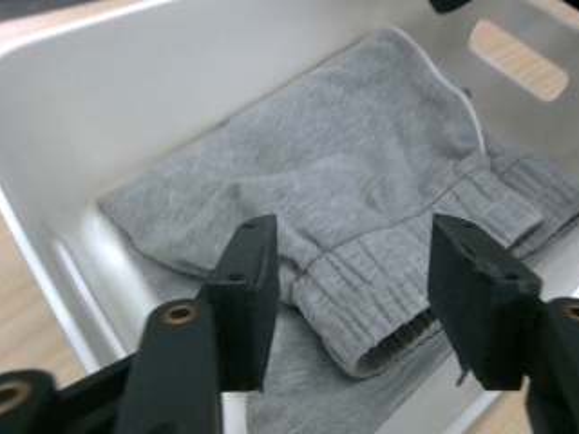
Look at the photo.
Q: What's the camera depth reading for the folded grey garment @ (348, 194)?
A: I'd estimate 0.195 meters.
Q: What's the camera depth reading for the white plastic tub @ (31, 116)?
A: I'd estimate 0.177 meters.
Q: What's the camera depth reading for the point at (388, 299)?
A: I'd estimate 0.152 meters.
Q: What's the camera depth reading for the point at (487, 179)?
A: I'd estimate 0.193 meters.
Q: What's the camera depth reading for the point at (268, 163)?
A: I'd estimate 0.230 meters.
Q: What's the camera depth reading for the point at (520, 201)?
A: I'd estimate 0.182 meters.
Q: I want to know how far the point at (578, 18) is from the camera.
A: 0.404 meters.
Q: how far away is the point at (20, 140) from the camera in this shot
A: Roughly 0.173 meters from the viewpoint.
